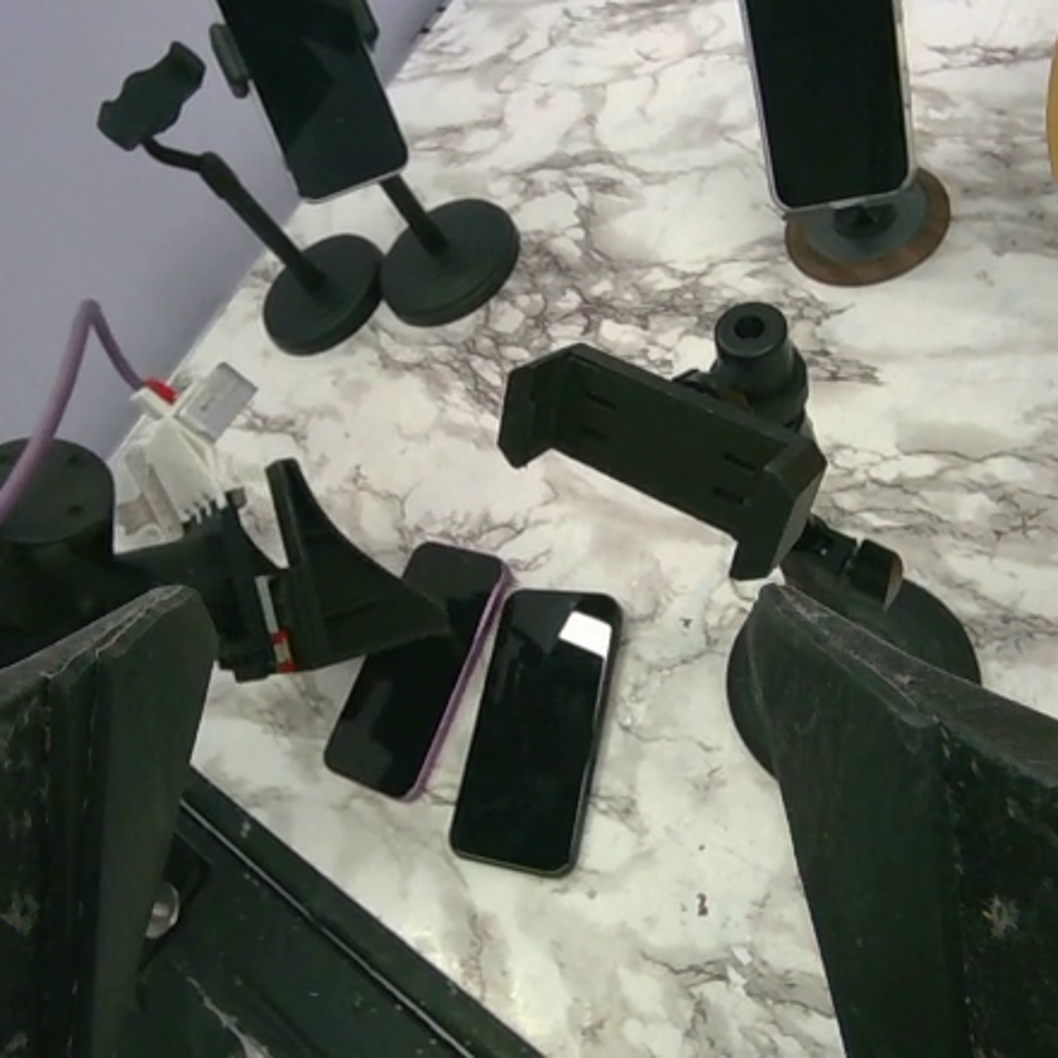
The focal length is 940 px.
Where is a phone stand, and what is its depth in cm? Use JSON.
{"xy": [325, 296], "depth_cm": 73.6}
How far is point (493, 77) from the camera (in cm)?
81.3
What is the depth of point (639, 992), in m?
0.417
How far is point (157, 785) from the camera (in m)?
0.126
